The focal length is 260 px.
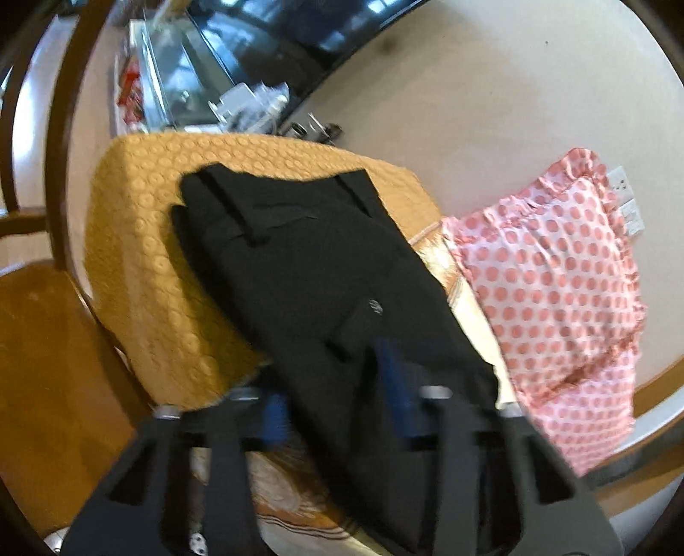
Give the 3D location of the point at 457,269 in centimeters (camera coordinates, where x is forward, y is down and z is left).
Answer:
(44.2, -1.9, -21.0)

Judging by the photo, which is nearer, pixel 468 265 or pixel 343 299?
pixel 343 299

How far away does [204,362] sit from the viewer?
3.89 inches

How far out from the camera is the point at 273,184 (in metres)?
0.15

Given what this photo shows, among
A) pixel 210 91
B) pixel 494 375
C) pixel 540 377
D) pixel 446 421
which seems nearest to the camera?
pixel 446 421

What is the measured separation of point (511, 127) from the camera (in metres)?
0.44

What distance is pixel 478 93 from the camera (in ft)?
1.48

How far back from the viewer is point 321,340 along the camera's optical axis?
117 mm

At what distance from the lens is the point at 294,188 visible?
0.532ft

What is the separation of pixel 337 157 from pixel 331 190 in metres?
0.10

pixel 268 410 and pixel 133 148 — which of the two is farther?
pixel 133 148

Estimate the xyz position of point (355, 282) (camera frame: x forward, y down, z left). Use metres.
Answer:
(0.155, 0.002, -0.008)

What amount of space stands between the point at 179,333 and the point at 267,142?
0.17 meters

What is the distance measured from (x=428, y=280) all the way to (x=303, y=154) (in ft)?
0.54

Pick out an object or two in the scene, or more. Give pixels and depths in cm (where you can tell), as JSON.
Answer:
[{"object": "wooden chair", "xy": [39, 364]}, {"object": "pink polka-dot pillow", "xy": [564, 300], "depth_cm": 39.1}, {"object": "orange patterned cover", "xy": [141, 265], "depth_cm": 10.2}]

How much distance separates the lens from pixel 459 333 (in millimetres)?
240

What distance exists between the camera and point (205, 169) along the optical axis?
11.8 centimetres

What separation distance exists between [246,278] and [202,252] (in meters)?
0.03
